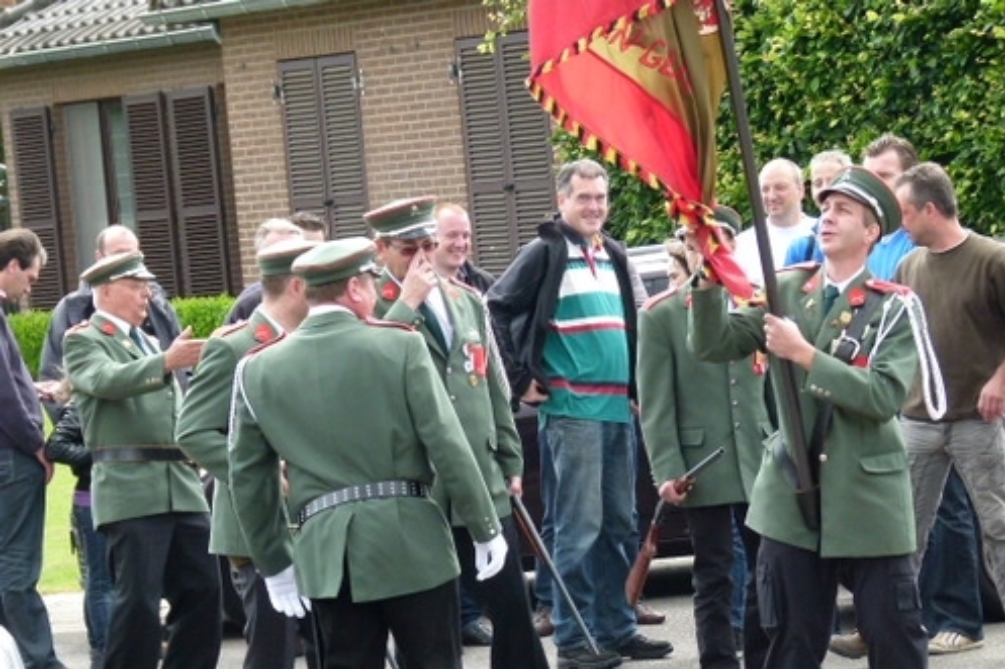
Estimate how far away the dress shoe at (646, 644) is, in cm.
1702.4
